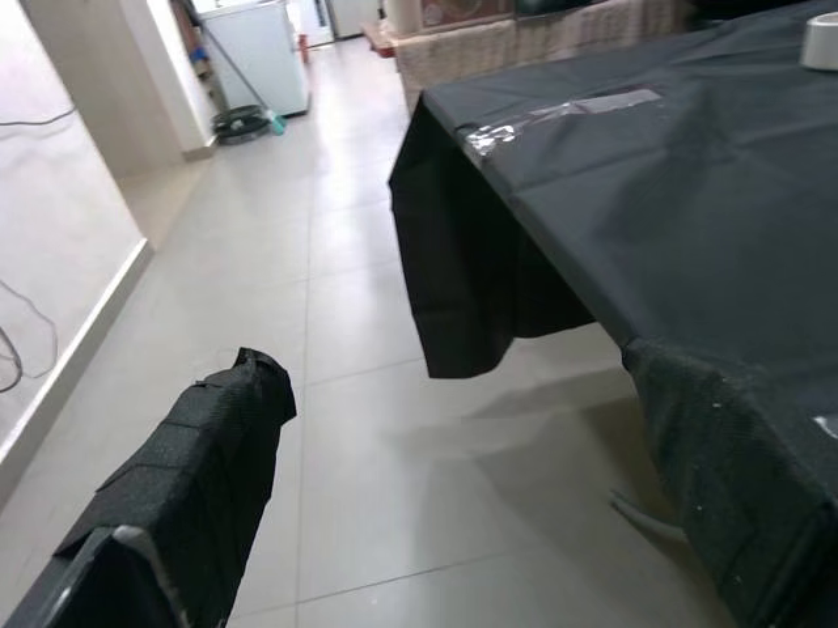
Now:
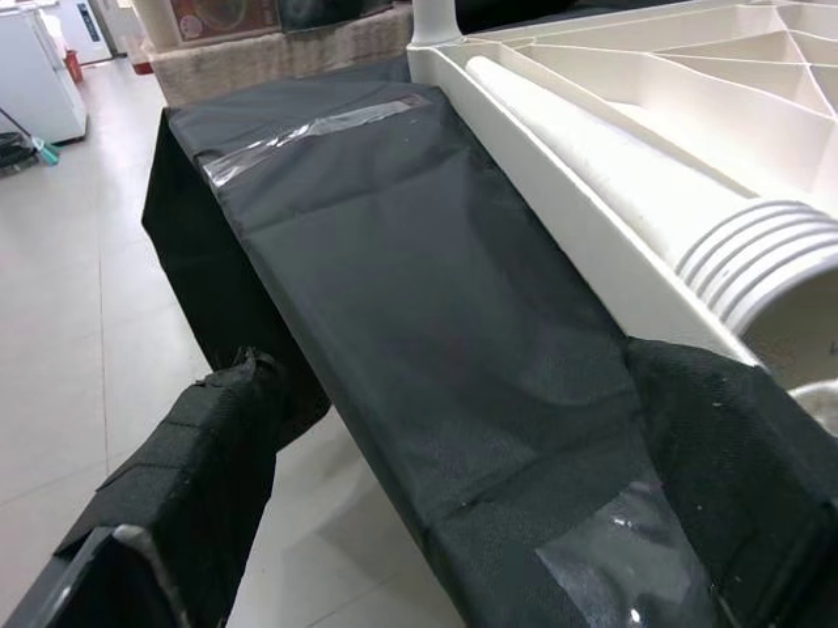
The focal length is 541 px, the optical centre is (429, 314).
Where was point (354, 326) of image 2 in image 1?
[634, 265]
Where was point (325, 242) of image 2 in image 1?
[596, 202]
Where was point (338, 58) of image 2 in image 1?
[562, 44]
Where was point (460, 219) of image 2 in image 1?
[723, 193]
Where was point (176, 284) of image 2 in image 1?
[400, 240]
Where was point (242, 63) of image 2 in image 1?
[471, 48]
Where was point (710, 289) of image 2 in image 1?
out of view
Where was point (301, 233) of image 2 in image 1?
[573, 193]
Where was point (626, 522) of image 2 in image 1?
out of view
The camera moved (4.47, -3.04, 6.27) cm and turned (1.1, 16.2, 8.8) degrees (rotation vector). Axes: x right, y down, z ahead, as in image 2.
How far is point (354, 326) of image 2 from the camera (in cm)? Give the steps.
In image 1: (634, 265)
Lens distortion: small
Corrected for the turn = (634, 265) rotated by (-1.1, -16.2, -8.8) degrees = (464, 261)
Parallax in x = 464 - 354 = 110 px
Pixels from centre = 464 - 429 = 35 px
Depth = (focal length * move right - pixels from centre * move ahead) / parallax = (541 * 4.47 - 35 * 6.27) / 110 = (2418.27 - 219.45) / 110 = 2198.82 / 110 = 20.0 cm
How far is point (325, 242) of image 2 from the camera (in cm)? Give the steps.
In image 1: (596, 202)
Lens distortion: small
Corrected for the turn = (596, 202) rotated by (-1.1, -16.2, -8.8) degrees = (421, 205)
Parallax in x = 421 - 325 = 96 px
Pixels from centre = 421 - 429 = -8 px
Depth = (focal length * move right - pixels from centre * move ahead) / parallax = (541 * 4.47 - (-8) * 6.27) / 96 = (2418.27 - (-50.16)) / 96 = 2468.43 / 96 = 25.7 cm
